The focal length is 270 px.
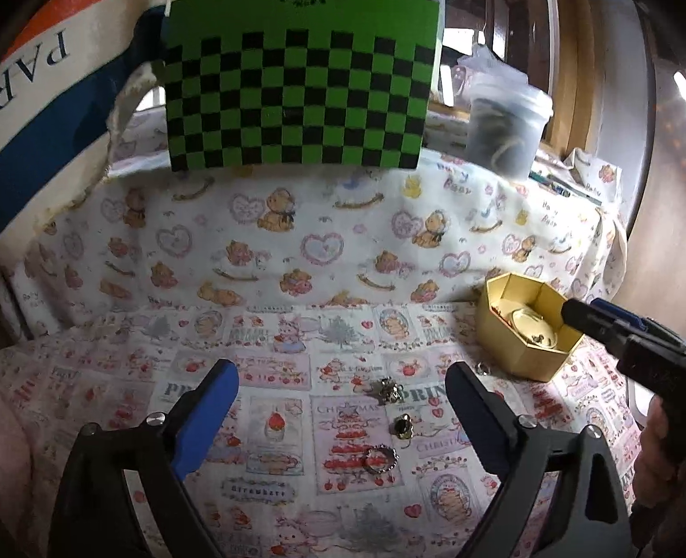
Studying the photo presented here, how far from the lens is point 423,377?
201 mm

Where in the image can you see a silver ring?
(378, 460)

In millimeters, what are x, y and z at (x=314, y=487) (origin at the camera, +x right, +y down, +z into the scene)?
(-16, 121, 124)

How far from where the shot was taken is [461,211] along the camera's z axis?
222mm

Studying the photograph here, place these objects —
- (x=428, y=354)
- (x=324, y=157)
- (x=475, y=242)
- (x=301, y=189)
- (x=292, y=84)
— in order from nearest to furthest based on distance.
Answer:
(x=292, y=84), (x=324, y=157), (x=301, y=189), (x=428, y=354), (x=475, y=242)

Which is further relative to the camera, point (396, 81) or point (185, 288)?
point (185, 288)

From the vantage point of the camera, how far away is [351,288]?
0.26 m

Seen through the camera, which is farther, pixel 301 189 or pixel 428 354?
pixel 428 354

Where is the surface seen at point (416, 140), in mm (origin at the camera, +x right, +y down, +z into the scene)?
(49, -93, 161)

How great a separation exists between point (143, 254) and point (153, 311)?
63mm

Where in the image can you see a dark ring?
(402, 426)

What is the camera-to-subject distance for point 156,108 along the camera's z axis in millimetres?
229

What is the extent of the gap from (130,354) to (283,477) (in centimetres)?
16.9

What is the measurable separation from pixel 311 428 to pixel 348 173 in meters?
0.18

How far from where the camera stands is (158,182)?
0.553 feet

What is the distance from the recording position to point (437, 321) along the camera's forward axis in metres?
0.25

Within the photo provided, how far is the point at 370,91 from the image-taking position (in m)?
0.14

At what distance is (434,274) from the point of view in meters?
0.26

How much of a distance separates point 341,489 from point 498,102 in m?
0.33
